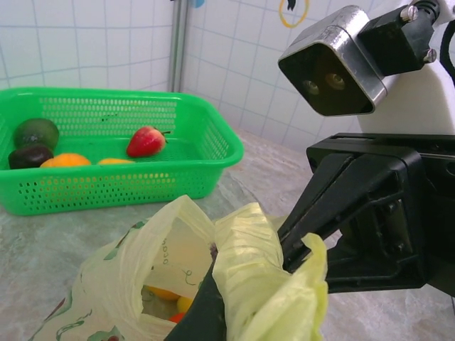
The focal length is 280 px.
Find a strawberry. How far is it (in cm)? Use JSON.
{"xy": [147, 142], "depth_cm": 51.1}
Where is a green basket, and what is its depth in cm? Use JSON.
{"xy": [97, 121], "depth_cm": 53.9}
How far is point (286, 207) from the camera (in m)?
0.501
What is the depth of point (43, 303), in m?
0.291
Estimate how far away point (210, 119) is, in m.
0.540
